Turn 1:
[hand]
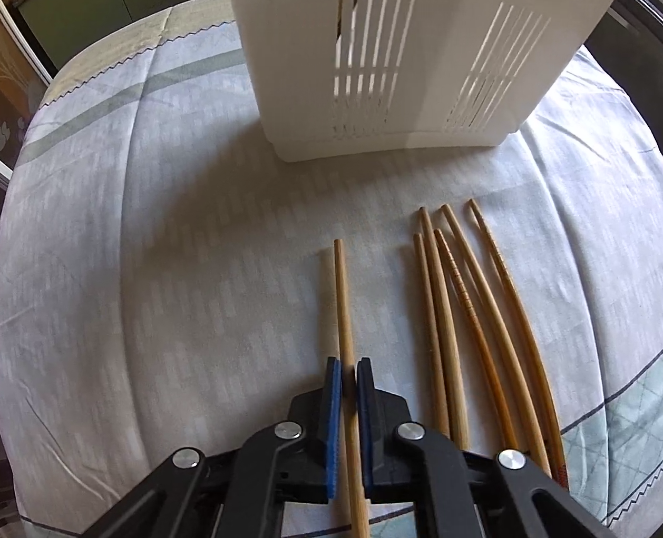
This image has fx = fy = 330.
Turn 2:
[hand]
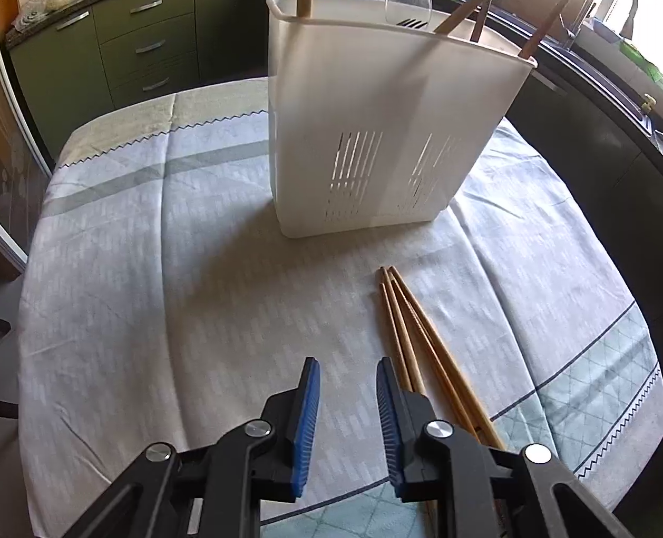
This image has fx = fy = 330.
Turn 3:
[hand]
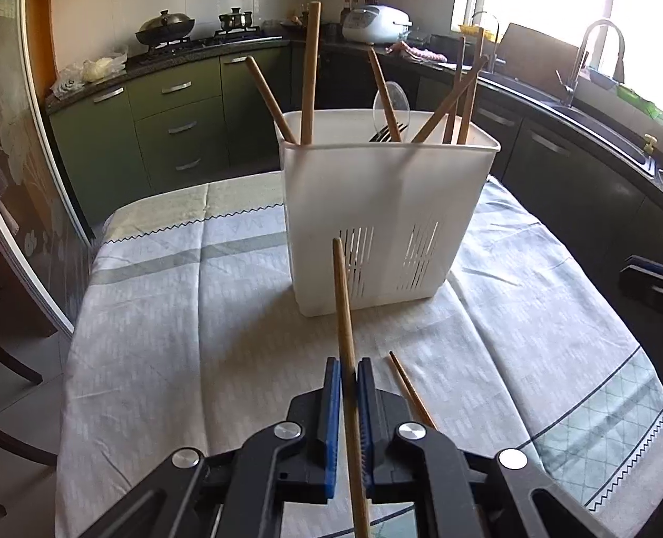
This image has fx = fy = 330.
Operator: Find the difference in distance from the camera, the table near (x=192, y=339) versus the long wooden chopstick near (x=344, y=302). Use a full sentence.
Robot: The additional distance from the camera to the table near (x=192, y=339), beyond the long wooden chopstick near (x=344, y=302), is 11.4 centimetres.
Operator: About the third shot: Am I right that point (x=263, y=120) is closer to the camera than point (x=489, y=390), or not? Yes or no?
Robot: no
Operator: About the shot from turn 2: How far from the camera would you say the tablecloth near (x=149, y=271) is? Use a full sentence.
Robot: Along the camera's viewing axis, the tablecloth near (x=149, y=271) is 20.8 centimetres out.
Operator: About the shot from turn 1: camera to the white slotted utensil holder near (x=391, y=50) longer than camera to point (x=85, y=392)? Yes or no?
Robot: no
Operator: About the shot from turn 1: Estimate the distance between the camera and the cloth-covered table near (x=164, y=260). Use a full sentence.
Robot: The photo places the cloth-covered table near (x=164, y=260) at a depth of 14.3 centimetres.
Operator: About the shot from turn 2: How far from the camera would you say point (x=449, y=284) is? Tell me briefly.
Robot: Along the camera's viewing axis, point (x=449, y=284) is 23.4 centimetres out.
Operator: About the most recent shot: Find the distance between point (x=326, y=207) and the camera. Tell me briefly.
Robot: From the lens, point (x=326, y=207) is about 19.4 centimetres away.
